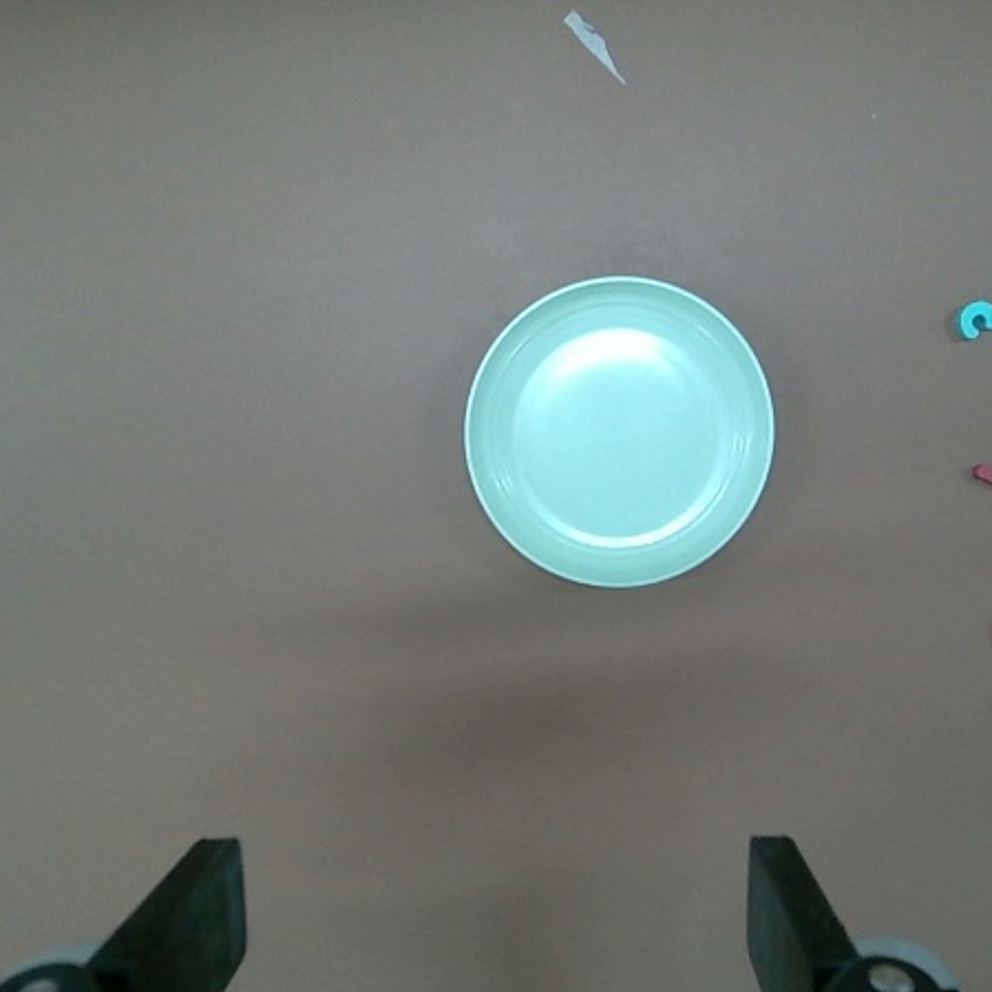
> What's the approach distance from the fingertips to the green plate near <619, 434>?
41.3 cm
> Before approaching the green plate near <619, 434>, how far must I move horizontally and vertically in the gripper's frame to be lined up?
right 5.4 cm; up 9.1 cm
